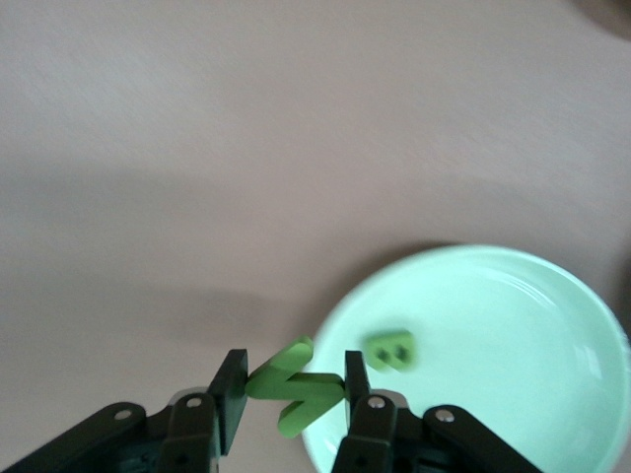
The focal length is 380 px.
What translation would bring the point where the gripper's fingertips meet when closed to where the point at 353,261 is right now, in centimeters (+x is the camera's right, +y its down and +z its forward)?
(3.2, -4.9, 7.9)

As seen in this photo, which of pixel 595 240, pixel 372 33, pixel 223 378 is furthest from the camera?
pixel 595 240

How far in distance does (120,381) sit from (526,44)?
0.333 m

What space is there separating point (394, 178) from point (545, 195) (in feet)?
0.311

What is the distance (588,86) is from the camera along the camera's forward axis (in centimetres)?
22.4

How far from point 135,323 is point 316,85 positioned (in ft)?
0.626

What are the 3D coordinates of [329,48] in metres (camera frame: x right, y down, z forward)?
(0.006, -0.112, 0.221)

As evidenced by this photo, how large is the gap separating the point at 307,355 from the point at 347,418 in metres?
0.027

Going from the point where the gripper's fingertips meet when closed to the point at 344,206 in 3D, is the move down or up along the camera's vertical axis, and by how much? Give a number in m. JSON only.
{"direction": "up", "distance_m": 0.083}

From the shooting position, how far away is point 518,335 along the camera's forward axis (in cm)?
24.6

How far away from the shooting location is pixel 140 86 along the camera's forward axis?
0.225 metres

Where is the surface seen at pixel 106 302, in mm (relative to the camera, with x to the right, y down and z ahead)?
(-138, 40, 248)

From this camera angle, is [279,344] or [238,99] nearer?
[238,99]

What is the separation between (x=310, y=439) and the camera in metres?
0.233

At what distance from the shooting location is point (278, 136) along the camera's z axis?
23.0 cm

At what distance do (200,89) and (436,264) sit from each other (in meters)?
0.174

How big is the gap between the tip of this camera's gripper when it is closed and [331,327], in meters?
0.062

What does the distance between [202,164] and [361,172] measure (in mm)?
97

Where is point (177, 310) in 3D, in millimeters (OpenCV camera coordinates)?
(-92, 46, 249)

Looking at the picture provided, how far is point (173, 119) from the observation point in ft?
0.748

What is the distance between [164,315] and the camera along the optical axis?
249mm

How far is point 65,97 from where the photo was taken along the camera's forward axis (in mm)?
226

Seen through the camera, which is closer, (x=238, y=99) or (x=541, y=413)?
(x=238, y=99)

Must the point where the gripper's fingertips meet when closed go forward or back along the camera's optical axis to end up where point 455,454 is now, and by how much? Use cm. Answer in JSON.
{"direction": "back", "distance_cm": 6.8}

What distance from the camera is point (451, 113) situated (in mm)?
227

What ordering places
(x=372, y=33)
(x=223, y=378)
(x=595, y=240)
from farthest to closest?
1. (x=595, y=240)
2. (x=372, y=33)
3. (x=223, y=378)

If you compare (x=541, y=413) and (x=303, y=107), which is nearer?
(x=303, y=107)
